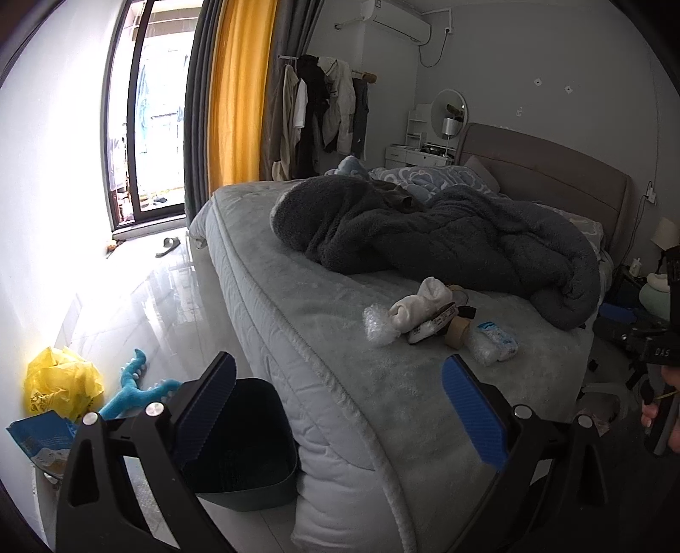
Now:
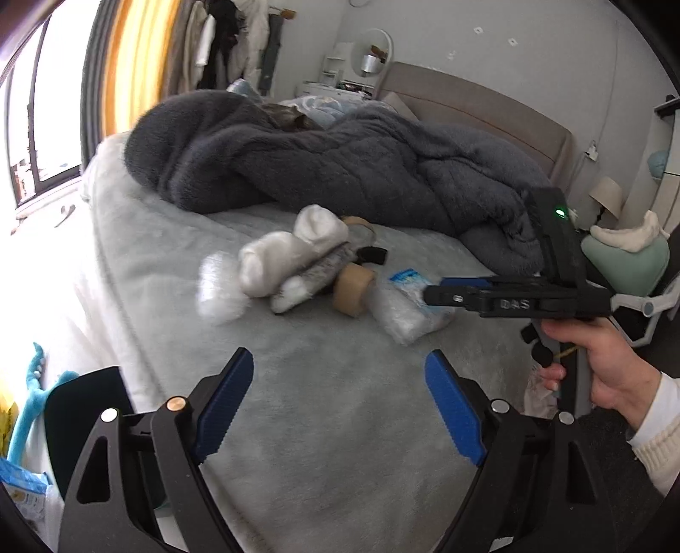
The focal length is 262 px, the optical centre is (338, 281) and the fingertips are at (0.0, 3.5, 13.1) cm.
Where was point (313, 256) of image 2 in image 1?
[435, 310]
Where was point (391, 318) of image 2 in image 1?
[478, 348]
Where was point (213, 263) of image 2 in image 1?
[372, 310]
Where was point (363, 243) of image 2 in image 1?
[460, 303]
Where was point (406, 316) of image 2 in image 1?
[486, 347]
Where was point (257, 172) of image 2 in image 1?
[388, 249]
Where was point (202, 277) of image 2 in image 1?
[367, 318]
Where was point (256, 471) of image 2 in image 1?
[399, 426]
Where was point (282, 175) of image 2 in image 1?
[405, 252]
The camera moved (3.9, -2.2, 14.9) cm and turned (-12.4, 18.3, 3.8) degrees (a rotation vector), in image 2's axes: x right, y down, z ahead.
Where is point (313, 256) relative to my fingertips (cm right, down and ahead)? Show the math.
Match in image 1: (435, 310)
Lens distortion: too large to triangulate
Depth by eye ≈ 20.4 cm
Right of the camera = (x − centre x) × depth / focal length = (313 − 338) × 20.4 / 262 = -1.9 cm
Down from the camera = (y − centre y) × depth / focal length = (256 − 281) × 20.4 / 262 = -1.9 cm
Offset = (right, down, depth) − fingertips = (-1.9, -1.9, 20.4) − (0.0, 3.5, 13.1) = (-1.9, -5.4, 7.3) cm
Is that point where the fingertips would close? no
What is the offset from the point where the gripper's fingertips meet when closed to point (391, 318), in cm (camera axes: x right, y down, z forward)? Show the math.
Match in image 1: (478, 348)
Lens distortion: too large to triangulate
Depth by eye ≈ 20.8 cm
Right of the camera = (x − centre x) × depth / focal length = (391 − 338) × 20.8 / 262 = 4.2 cm
Down from the camera = (y − centre y) × depth / focal length = (318 − 281) × 20.8 / 262 = 2.9 cm
Offset = (right, down, depth) − fingertips = (4.2, 2.9, 20.8) − (0.0, 3.5, 13.1) = (4.2, -0.6, 7.7) cm
Is that point where the fingertips would close? no
